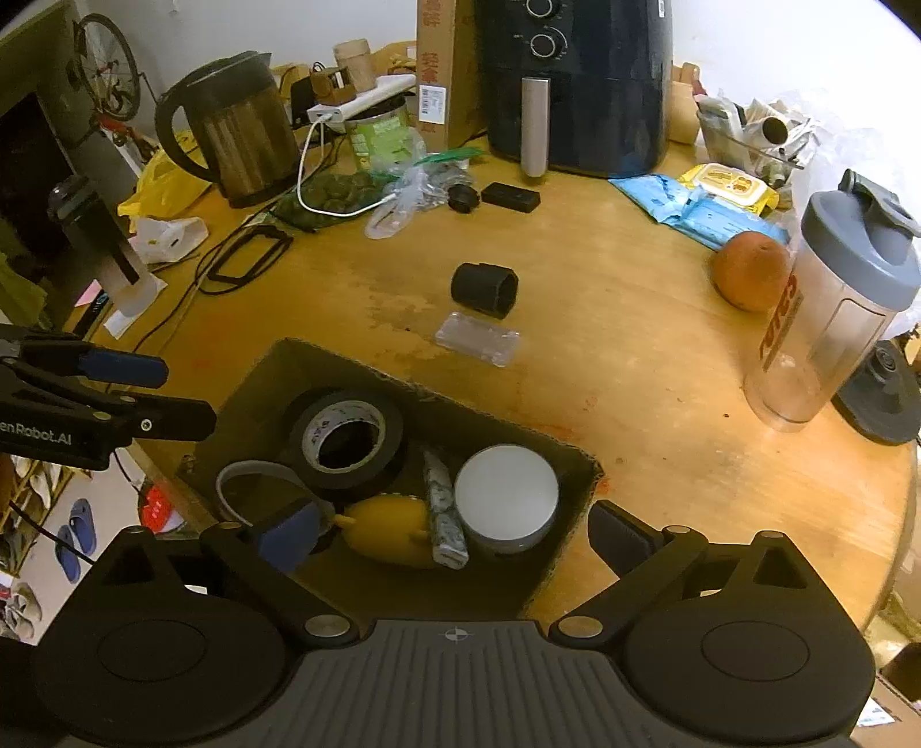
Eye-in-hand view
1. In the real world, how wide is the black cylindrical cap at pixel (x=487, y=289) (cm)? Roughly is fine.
roughly 6 centimetres
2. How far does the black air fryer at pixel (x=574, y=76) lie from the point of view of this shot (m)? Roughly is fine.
roughly 0.40 metres
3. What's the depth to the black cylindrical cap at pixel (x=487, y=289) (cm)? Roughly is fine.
roughly 35 centimetres
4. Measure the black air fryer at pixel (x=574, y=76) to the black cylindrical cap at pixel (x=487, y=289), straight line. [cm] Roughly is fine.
roughly 32 centimetres
